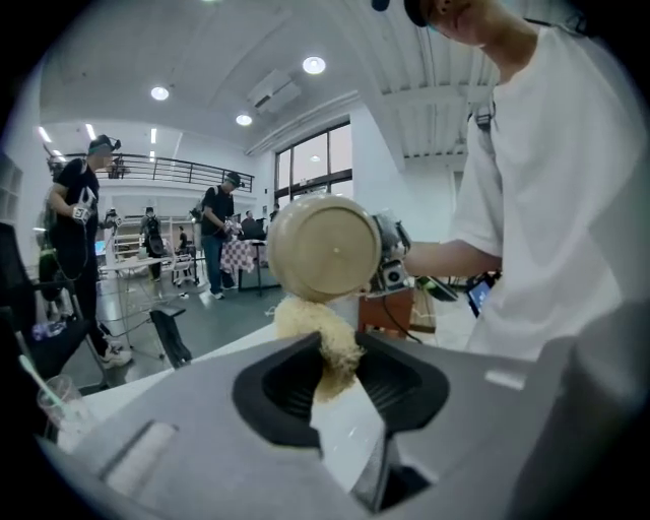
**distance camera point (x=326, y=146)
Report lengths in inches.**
176.2 in

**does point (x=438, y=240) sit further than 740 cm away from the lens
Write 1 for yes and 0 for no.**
0

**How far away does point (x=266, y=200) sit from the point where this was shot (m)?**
5.803 m

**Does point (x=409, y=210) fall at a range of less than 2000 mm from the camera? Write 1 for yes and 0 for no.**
0

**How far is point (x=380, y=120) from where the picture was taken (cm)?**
162.6 cm

